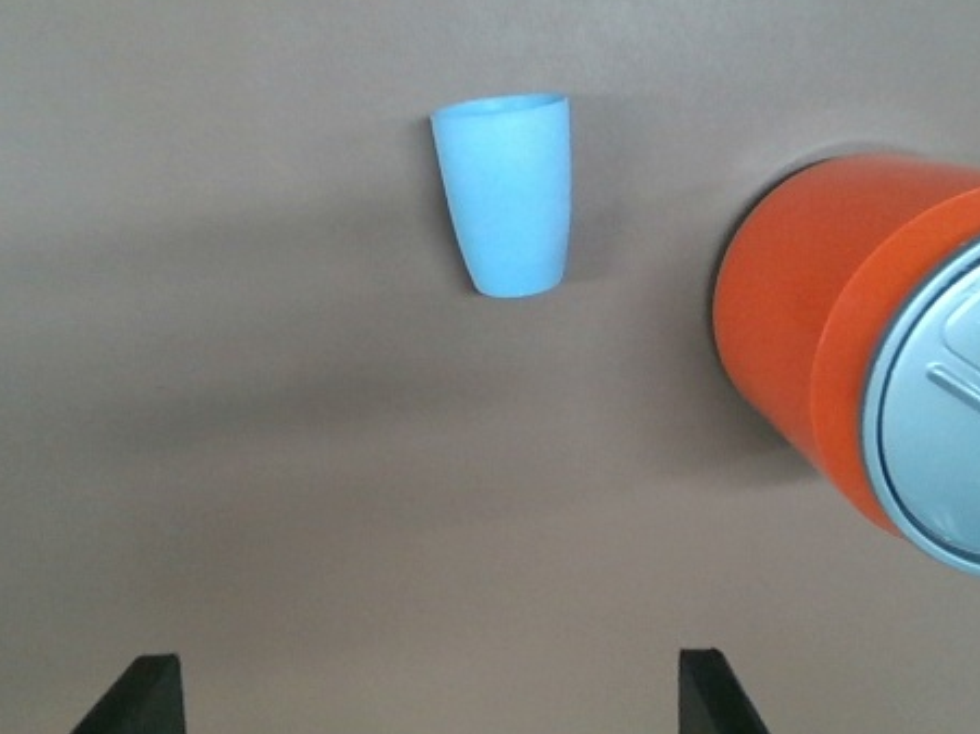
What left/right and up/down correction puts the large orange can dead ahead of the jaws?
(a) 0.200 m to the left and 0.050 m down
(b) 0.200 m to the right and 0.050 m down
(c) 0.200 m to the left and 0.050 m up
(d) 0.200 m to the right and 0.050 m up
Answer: d
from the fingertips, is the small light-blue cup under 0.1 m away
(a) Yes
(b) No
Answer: b
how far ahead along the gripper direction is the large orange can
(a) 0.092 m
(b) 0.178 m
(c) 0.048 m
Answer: b
